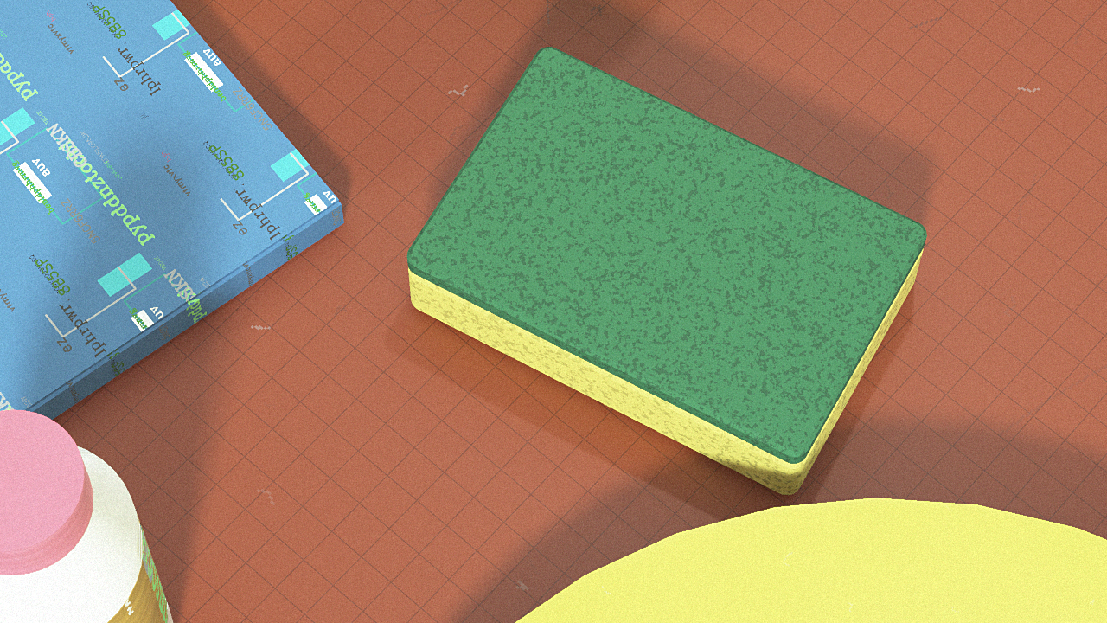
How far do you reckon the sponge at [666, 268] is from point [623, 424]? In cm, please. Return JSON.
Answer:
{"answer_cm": 3.9}
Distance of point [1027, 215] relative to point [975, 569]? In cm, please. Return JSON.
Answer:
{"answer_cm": 10.4}
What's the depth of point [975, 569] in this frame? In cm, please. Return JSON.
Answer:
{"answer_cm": 62.7}
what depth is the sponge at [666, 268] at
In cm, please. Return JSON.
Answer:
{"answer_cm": 65.3}
